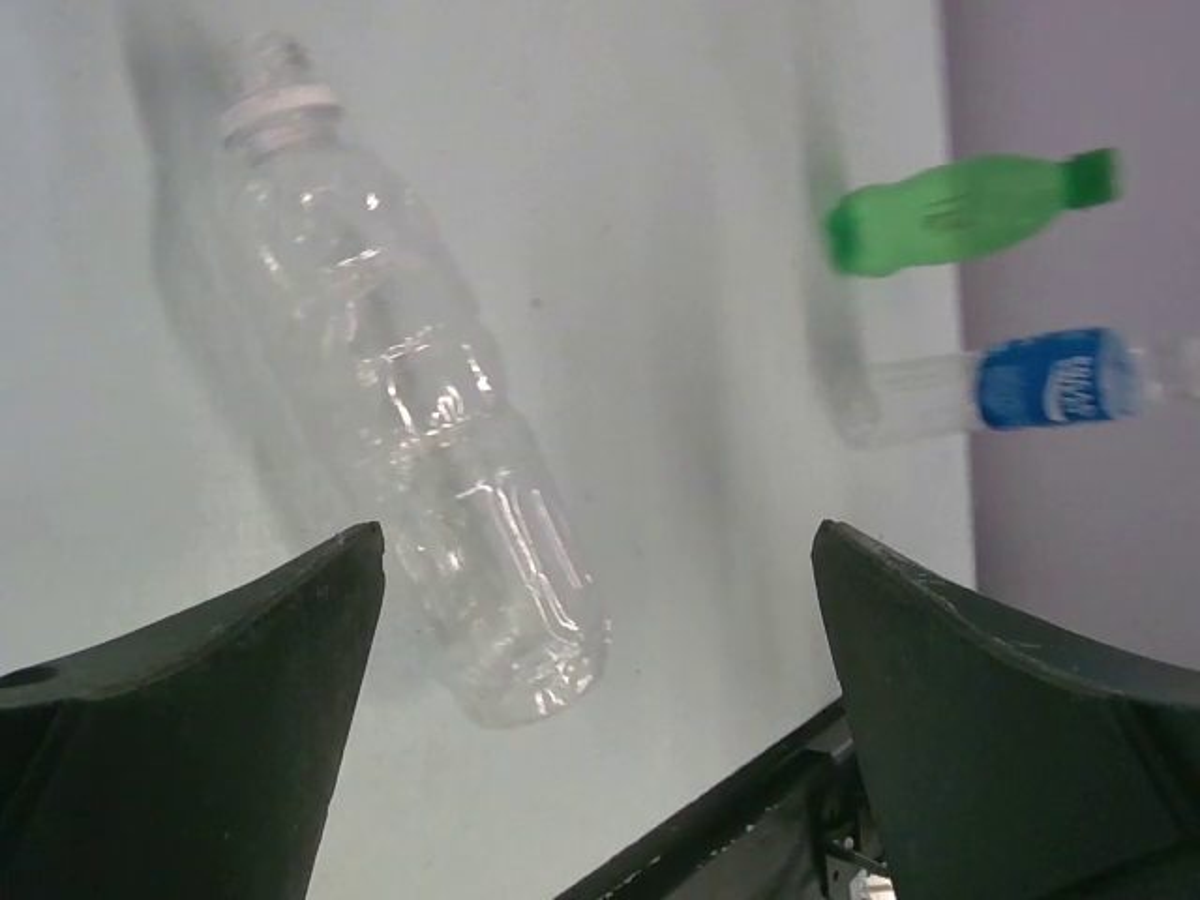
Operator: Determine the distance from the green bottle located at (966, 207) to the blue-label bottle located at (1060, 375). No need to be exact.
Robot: Measured point to point, the green bottle located at (966, 207) and the blue-label bottle located at (1060, 375) are 11 cm apart.
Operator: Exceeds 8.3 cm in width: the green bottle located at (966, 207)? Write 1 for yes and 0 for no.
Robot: 0
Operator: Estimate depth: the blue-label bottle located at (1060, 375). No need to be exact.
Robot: The blue-label bottle located at (1060, 375) appears at a camera distance of 40 cm.
